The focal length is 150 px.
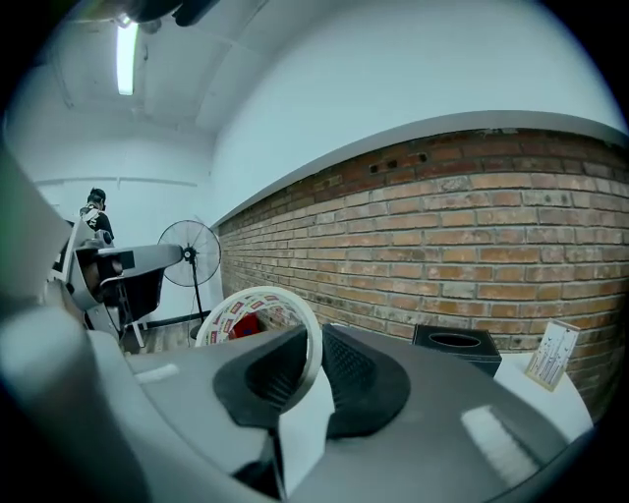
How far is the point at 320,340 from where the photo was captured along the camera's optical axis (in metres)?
0.10

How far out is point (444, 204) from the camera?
407 millimetres

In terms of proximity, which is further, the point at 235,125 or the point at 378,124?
the point at 235,125

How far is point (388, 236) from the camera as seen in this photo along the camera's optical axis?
1.806ft

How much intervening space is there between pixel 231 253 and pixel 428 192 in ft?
6.82

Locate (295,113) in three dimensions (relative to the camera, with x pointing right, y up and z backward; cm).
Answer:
(-10.4, 79.4, -67.7)

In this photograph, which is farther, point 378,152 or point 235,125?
point 235,125

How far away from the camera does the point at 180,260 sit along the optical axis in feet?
4.91

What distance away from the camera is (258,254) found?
1.28m

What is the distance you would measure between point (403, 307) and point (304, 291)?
558mm

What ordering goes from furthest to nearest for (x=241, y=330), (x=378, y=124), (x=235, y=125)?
1. (x=235, y=125)
2. (x=241, y=330)
3. (x=378, y=124)

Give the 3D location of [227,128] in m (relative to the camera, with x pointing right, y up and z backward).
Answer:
(-1.275, 1.816, -1.649)

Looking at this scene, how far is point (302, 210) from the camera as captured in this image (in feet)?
2.87

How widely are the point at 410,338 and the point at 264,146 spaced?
136.7cm

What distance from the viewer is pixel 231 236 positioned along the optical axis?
5.968 feet

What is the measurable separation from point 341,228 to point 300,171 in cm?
36.2

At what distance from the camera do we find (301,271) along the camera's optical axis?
0.90m

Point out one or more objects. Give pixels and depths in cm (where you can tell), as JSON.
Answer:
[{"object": "brick wall", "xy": [471, 237]}, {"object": "pedestal fan", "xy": [188, 252], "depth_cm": 158.1}]
